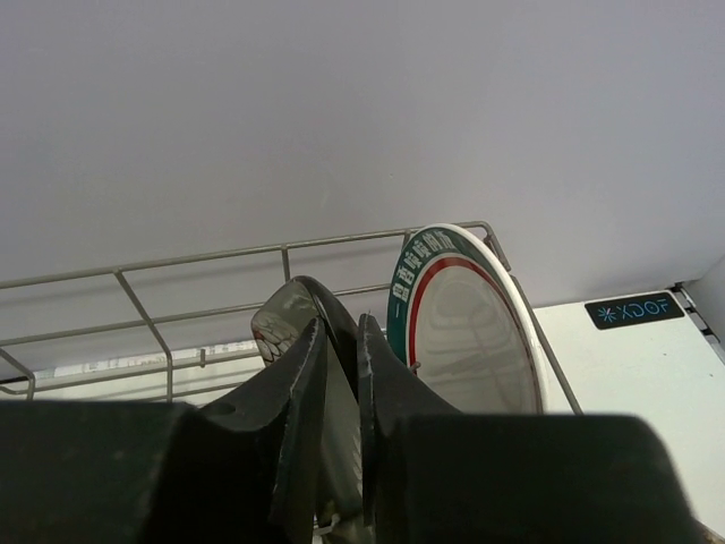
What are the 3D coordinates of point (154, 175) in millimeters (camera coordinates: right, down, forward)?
(-128, -64, 271)

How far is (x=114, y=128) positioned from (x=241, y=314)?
0.203 m

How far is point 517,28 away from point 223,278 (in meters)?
0.270

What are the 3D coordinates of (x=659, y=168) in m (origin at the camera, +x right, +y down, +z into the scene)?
(0.240, -0.089, 0.355)

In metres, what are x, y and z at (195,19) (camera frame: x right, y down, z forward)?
(-0.079, -0.122, 0.207)

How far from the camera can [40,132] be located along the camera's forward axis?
235 millimetres

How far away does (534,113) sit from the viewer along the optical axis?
0.290 m

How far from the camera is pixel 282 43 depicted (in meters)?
0.224

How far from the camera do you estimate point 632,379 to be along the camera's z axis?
1.441 ft

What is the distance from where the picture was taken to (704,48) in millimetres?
273

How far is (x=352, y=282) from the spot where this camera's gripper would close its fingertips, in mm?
252

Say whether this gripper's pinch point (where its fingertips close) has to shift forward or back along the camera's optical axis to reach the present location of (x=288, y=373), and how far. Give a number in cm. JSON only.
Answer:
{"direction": "back", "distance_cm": 5.6}

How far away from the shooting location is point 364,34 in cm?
22.8

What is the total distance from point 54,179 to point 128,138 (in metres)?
0.055

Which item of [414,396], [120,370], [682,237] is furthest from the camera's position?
[682,237]

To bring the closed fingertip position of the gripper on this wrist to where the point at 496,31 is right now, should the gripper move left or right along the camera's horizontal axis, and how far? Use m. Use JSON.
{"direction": "right", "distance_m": 0.079}

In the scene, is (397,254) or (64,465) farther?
(397,254)

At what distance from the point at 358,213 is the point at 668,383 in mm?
360

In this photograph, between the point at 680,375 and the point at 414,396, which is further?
the point at 680,375

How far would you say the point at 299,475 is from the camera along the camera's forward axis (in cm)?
7.7

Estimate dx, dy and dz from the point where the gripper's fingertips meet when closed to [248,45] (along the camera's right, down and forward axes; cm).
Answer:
(-5.1, -13.4, 7.2)

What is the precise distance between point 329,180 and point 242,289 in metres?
0.133

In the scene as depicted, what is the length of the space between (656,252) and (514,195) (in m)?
0.218

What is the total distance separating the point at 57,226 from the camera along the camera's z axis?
287 mm

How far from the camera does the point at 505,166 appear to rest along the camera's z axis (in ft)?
1.059

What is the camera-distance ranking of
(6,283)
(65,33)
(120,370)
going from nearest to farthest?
(65,33) < (6,283) < (120,370)

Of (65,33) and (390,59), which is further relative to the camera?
(390,59)
